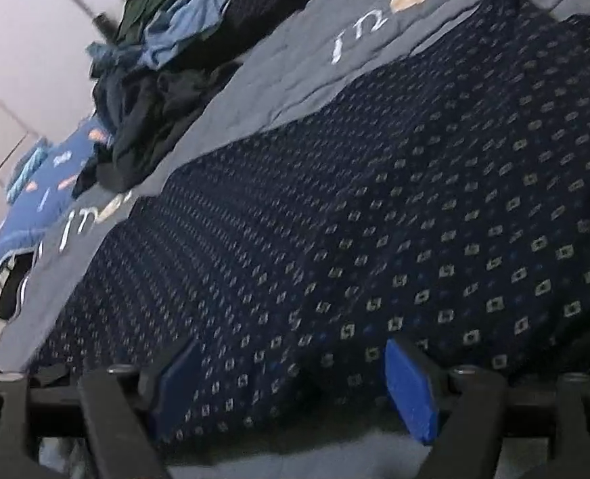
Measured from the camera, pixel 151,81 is 76 cm away.
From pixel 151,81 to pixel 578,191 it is 73 cm.
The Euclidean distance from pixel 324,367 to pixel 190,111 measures 63 cm.
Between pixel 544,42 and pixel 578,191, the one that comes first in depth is pixel 578,191.
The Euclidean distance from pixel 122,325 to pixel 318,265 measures 19 cm.
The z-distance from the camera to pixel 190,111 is 76 cm.
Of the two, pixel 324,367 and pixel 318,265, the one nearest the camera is pixel 324,367.
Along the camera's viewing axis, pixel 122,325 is 36 cm out.
